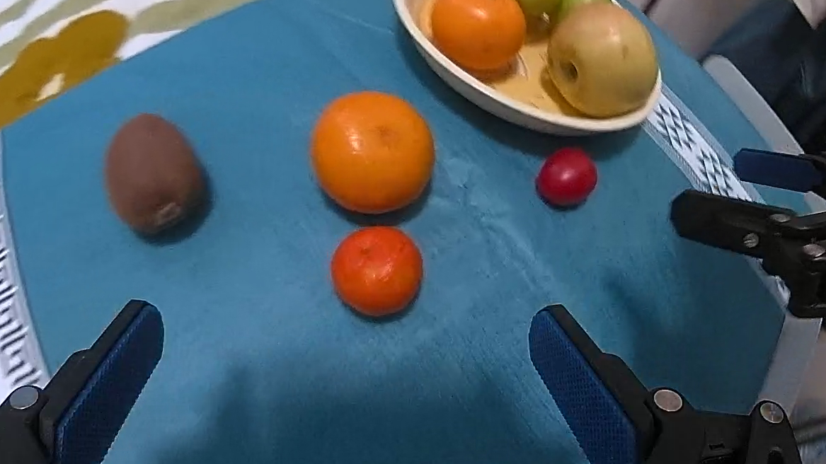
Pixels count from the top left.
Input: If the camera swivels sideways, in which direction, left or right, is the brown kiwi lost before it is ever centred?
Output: Right
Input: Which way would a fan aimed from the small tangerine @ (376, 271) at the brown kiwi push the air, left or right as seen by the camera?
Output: Left
